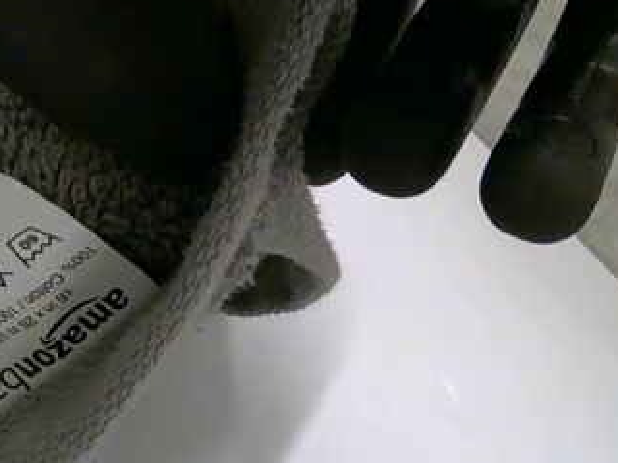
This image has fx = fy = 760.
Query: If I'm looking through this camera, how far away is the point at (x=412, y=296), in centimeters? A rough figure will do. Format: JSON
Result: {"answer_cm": 31}
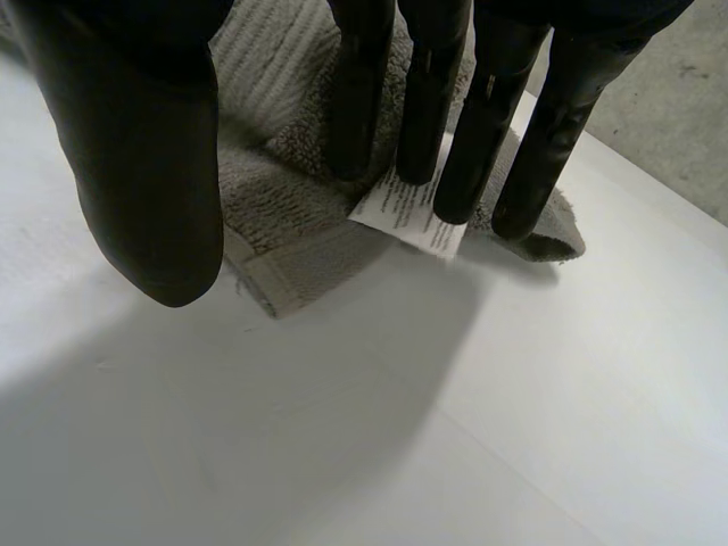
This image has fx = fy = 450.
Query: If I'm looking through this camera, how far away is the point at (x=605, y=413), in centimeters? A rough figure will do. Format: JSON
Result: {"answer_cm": 16}
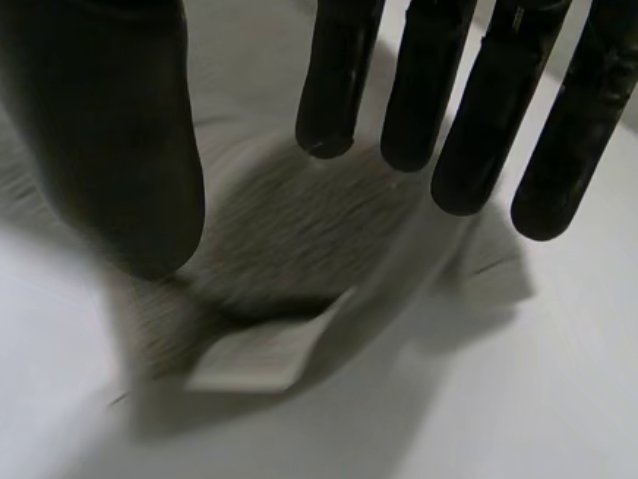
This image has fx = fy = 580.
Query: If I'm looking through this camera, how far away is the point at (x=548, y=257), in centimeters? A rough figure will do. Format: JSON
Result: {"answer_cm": 34}
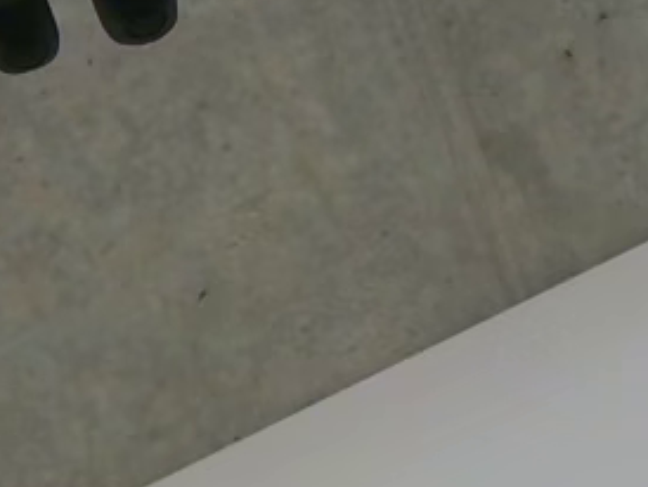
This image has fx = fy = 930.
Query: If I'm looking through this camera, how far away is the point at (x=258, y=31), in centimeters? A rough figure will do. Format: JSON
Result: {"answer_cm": 63}
